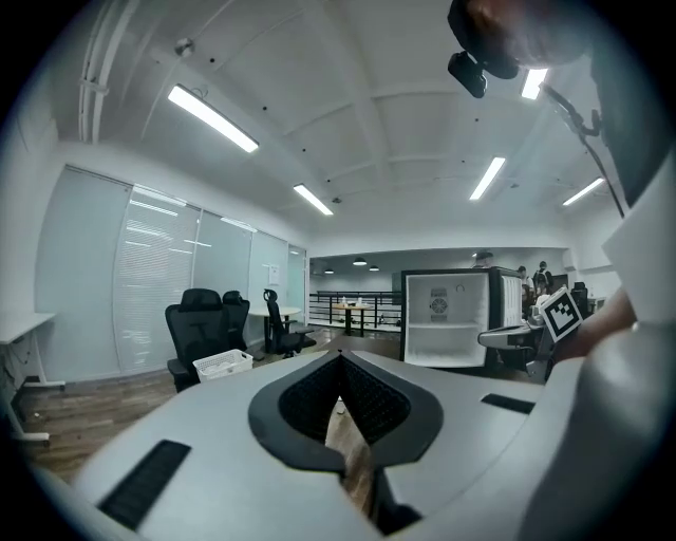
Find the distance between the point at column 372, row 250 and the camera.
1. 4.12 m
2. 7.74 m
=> 1. 4.12 m
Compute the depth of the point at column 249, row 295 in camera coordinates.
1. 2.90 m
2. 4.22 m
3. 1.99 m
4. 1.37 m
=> 1. 2.90 m
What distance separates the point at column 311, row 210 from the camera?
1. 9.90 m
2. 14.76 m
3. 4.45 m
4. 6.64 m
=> 3. 4.45 m
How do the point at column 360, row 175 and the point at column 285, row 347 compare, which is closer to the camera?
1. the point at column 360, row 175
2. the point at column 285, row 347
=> 2. the point at column 285, row 347
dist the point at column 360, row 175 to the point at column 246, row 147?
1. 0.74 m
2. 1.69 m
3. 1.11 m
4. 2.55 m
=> 4. 2.55 m
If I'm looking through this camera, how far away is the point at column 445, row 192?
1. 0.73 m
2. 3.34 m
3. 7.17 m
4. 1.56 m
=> 2. 3.34 m
